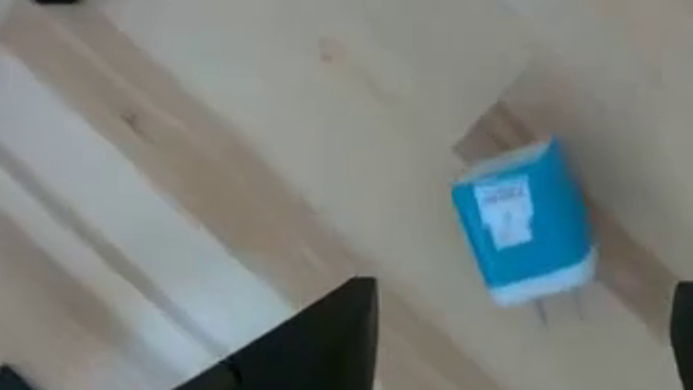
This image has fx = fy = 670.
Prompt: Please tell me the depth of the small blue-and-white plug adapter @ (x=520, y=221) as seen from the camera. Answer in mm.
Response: Somewhere near 179 mm.

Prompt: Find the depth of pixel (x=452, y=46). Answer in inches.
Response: Its depth is about 8.0 in.

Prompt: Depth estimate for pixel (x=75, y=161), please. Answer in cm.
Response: Around 27.1 cm.

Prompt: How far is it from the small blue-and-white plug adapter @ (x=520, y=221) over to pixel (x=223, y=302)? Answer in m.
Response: I get 0.131 m.

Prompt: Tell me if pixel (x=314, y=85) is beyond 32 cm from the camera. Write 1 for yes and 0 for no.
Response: 0

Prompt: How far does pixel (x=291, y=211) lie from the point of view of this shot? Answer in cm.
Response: Maybe 24.2 cm.

